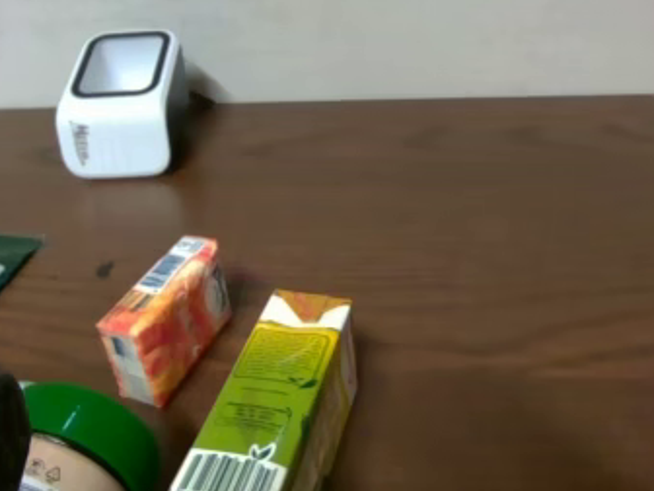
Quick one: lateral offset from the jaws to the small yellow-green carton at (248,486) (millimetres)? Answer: left: 28 millimetres
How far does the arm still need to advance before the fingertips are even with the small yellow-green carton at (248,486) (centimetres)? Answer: ~7.4 centimetres
